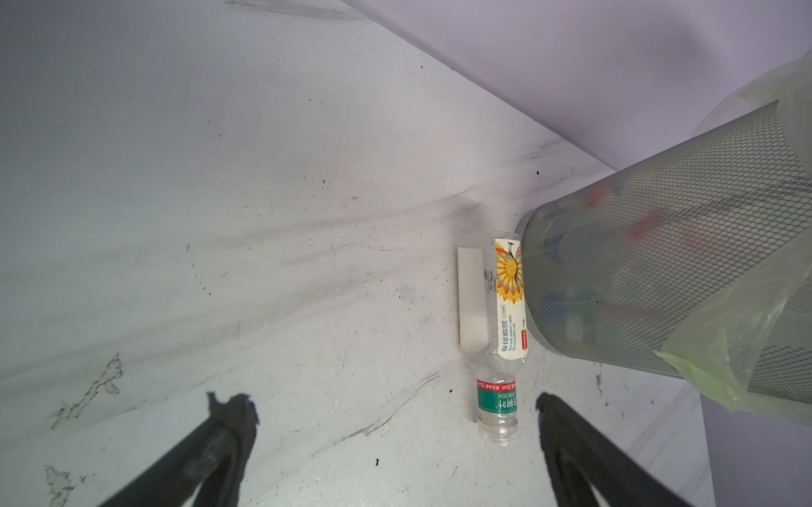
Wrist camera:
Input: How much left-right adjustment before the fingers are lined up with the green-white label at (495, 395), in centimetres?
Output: 9.6 centimetres right
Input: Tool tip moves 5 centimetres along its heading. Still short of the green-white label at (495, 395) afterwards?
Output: yes
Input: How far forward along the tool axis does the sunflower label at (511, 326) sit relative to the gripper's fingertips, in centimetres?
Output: 16.1 centimetres
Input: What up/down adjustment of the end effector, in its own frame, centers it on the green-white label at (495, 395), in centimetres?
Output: 16.6 centimetres down
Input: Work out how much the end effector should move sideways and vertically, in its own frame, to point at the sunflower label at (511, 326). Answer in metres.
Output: 0.113 metres right and 0.107 metres down
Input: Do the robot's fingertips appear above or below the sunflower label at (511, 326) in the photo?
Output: below
